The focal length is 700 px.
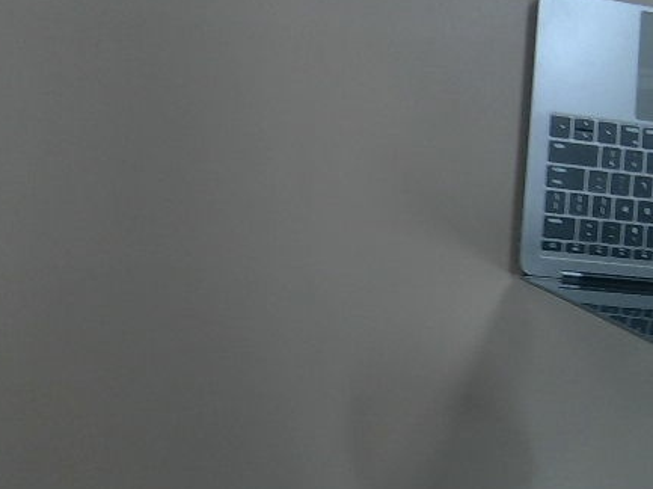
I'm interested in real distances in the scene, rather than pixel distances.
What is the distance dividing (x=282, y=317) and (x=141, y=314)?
0.092m

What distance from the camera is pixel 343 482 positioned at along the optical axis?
475 millimetres

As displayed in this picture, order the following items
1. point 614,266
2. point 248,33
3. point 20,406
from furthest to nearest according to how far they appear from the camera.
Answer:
point 614,266 → point 248,33 → point 20,406

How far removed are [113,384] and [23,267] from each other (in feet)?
0.300

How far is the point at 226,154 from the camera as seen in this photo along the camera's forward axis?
0.469 m

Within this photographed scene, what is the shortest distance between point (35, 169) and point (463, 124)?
0.290 meters

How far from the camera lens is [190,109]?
0.465 meters

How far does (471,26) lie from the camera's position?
510 mm

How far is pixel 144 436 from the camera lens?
44.9cm

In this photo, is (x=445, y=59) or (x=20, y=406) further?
(x=445, y=59)

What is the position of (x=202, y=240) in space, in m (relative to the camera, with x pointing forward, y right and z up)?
(0.463, -0.081, 0.002)

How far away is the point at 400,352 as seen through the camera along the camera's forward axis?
0.487 metres

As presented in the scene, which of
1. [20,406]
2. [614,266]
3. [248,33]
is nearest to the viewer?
[20,406]

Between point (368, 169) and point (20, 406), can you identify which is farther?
point (368, 169)

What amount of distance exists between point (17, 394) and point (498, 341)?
0.323 m

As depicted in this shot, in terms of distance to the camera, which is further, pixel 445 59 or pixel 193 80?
pixel 445 59

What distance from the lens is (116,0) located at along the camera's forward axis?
0.459m

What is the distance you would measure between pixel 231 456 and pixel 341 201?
186 mm

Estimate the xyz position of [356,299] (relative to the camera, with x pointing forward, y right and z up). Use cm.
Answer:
(48.2, 2.1, -3.8)

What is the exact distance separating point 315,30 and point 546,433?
332mm

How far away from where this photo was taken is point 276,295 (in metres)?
0.471

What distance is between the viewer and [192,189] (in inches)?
18.23

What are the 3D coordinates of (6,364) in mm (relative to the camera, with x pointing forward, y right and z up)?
(434, -197, -74)
